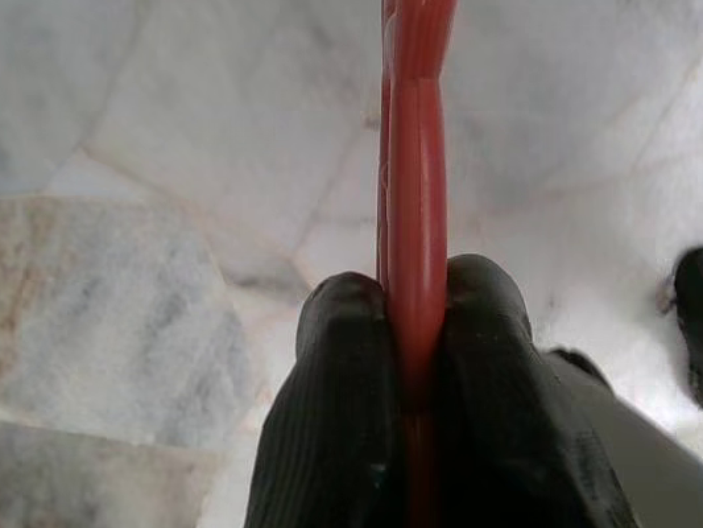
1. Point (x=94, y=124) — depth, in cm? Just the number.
68.1
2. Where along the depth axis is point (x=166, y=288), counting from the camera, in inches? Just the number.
26.9
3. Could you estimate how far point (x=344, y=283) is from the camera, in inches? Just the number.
3.1
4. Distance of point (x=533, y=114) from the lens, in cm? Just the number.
61.9
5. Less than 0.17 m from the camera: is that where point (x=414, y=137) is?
Yes
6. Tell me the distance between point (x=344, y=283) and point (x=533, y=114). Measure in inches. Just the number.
23.9
